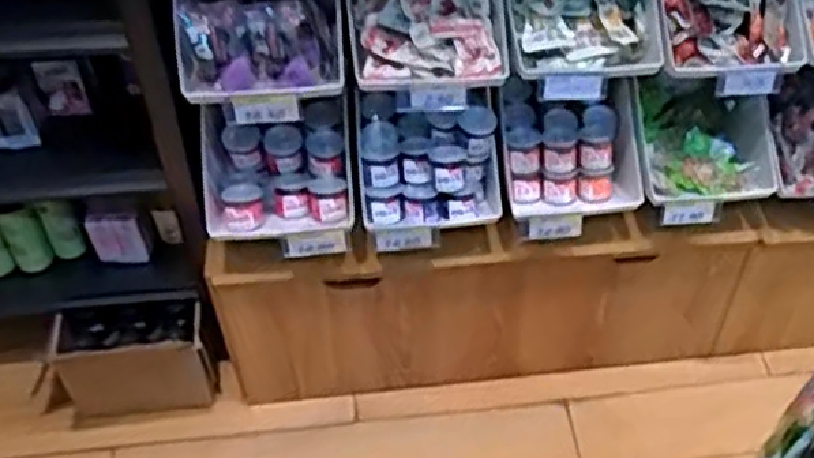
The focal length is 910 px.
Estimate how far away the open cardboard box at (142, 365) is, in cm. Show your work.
Endpoints: (46, 358), (210, 358)
Physical size ≈ 28.5 cm
Size in the image = 210 − 46 = 164 px
Depth = focal length × physical size / size in the image = 910 × 28.5 / 164 = 158.1 cm
